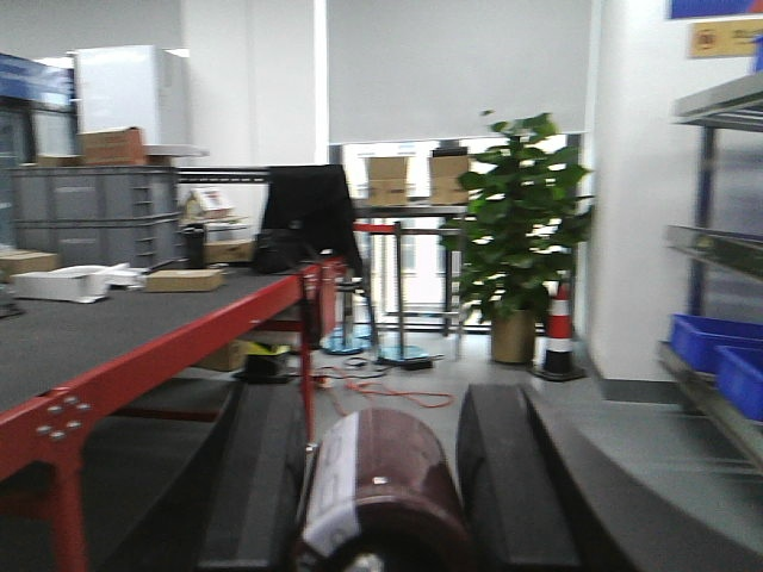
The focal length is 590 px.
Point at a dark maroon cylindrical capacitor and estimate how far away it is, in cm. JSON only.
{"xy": [388, 489], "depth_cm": 8.5}
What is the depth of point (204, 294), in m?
1.792
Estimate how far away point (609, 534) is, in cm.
6.8
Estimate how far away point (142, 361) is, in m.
1.142
